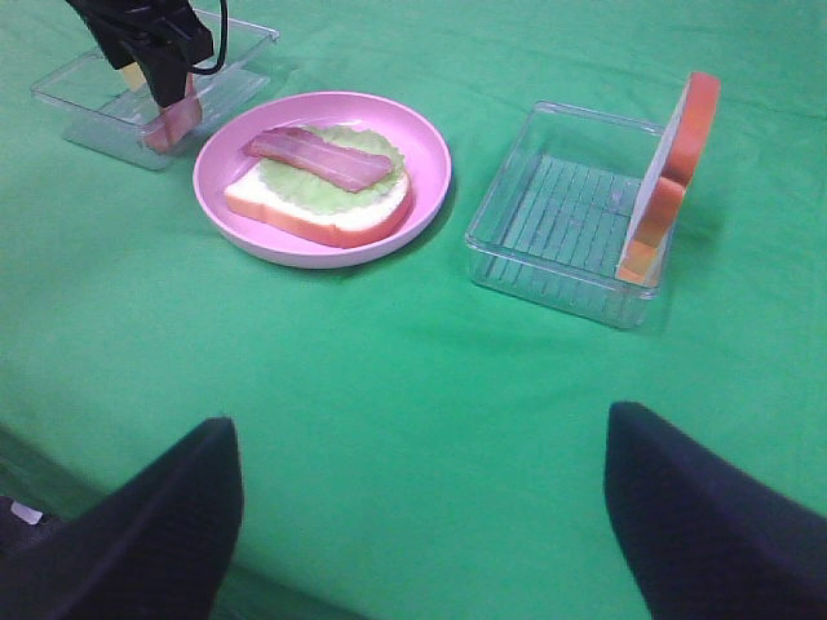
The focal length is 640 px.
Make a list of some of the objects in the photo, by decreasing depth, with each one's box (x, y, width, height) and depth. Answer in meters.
1. pink plate: [194, 92, 257, 177], 0.539 m
2. bacon strip: [244, 127, 150, 65], 0.509 m
3. green lettuce leaf: [257, 125, 147, 89], 0.500 m
4. bread slice: [225, 127, 187, 121], 0.493 m
5. bread slice: [615, 72, 106, 213], 0.407 m

